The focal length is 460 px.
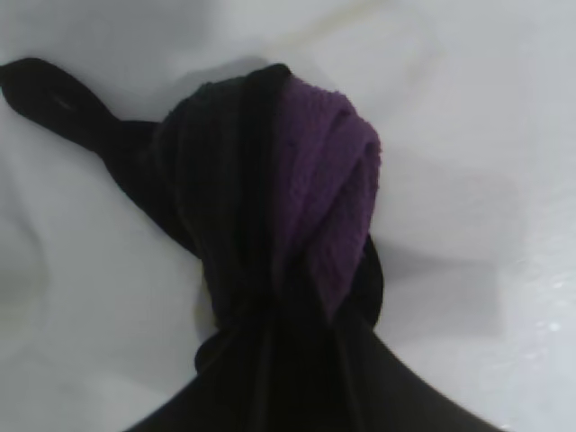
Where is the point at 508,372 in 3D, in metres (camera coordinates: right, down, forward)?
(0.065, 0.050, 0.139)

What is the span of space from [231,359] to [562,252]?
0.10 m

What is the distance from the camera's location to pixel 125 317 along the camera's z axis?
148 millimetres

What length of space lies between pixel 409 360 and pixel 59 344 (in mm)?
111

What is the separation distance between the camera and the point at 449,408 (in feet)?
0.23

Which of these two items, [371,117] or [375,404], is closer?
[375,404]

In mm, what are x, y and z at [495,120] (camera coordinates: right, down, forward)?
(60, -25, 136)

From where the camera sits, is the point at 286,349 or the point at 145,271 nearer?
the point at 286,349

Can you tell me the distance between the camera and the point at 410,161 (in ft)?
0.46

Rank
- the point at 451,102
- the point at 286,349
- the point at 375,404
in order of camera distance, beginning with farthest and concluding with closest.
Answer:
the point at 451,102 > the point at 286,349 > the point at 375,404

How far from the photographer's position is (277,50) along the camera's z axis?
0.14 meters

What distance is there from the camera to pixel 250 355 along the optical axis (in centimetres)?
8.6

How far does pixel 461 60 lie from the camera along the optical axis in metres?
0.14

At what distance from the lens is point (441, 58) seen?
5.39 inches

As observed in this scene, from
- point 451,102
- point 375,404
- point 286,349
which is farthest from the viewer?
point 451,102

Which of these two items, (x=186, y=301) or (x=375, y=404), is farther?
(x=186, y=301)

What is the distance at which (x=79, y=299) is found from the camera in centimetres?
14.9

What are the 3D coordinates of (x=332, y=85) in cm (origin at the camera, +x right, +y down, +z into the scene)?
(1.3, -3.6, 14.0)

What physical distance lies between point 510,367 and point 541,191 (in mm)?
53

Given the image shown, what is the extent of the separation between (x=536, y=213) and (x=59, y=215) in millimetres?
147

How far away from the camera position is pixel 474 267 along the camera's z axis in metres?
0.14

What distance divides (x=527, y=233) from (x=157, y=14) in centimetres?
13.0

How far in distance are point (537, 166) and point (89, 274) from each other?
141mm
